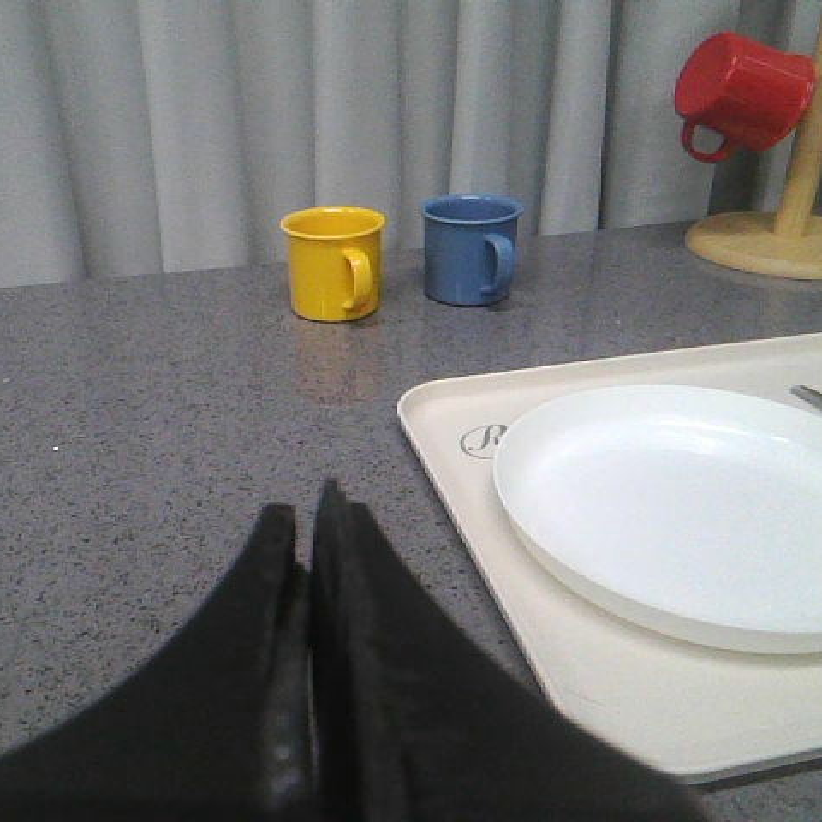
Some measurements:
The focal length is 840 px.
Is the red mug's width bigger than 20 centimeters? no
Which of the tray and the plate is at the front, depth-wise? the tray
how far away is the red mug from the camera in this shot approx. 61.7 centimeters
